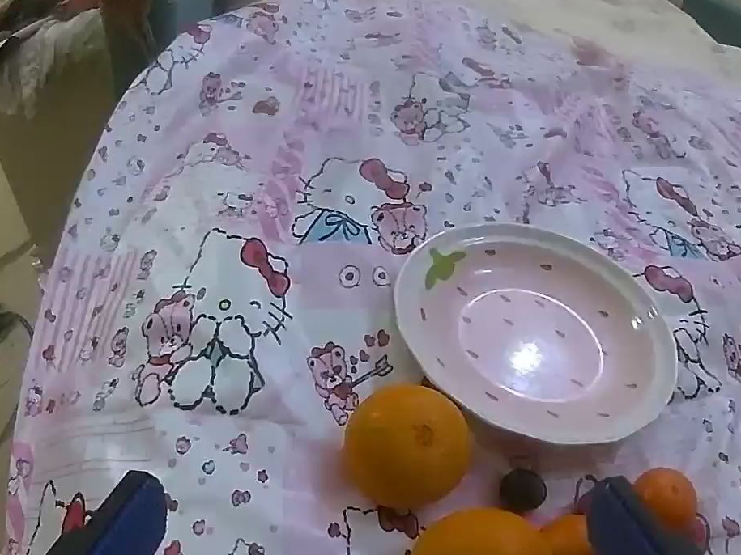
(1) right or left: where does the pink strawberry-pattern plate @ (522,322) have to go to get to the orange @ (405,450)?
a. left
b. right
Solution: a
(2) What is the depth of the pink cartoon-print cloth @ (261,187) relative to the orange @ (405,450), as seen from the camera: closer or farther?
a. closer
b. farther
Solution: b
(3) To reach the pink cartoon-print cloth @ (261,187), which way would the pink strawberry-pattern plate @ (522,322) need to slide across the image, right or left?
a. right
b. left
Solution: b
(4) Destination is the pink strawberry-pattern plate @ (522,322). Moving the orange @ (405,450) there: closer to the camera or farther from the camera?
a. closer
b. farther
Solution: b
